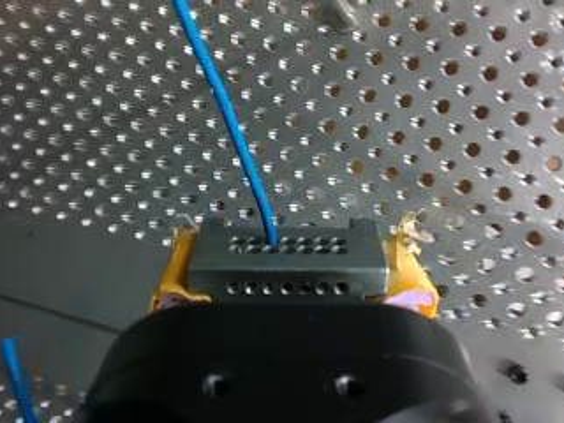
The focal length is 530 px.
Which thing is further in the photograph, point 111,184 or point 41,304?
point 41,304

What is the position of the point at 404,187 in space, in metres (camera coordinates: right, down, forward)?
(0.068, -0.013, 0.294)

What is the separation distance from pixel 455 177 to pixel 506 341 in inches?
3.70

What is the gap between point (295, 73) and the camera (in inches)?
11.95

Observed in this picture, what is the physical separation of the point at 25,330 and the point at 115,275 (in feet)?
0.288

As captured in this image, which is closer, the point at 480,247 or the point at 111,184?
the point at 480,247

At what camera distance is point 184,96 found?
1.063 feet

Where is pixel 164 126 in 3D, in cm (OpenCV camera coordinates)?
(-7.3, -5.3, 33.1)

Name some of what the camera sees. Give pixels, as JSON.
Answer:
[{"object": "dark connector", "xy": [281, 259]}, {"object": "blue cable", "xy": [231, 122]}]

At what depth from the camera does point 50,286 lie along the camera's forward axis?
14.54 inches

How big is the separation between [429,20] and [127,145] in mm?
195

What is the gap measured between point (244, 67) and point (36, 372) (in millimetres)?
263

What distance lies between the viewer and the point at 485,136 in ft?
0.917

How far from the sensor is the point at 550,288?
0.915ft

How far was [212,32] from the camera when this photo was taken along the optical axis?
1.035ft

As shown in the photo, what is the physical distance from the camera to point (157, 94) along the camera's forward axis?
12.94 inches

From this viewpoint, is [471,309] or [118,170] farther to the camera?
[118,170]

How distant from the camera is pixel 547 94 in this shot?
270mm
